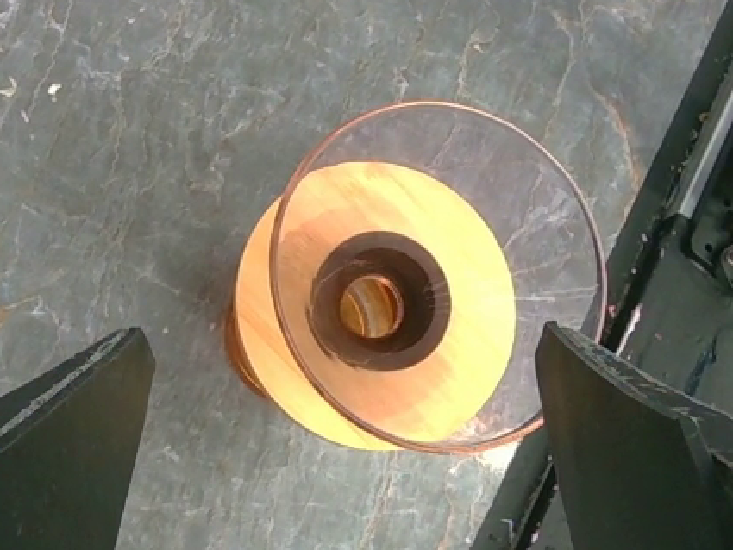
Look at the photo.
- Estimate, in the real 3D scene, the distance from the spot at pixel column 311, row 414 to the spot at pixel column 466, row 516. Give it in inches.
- They're about 7.8 in apart.
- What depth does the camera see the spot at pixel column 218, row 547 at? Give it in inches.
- It's about 15.9 in away.
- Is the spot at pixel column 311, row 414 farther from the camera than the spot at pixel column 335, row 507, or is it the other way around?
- The spot at pixel column 335, row 507 is further away.
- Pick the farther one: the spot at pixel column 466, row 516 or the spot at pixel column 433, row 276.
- The spot at pixel column 466, row 516 is the farther one.
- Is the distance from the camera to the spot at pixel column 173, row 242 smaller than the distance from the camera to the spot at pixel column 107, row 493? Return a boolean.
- false
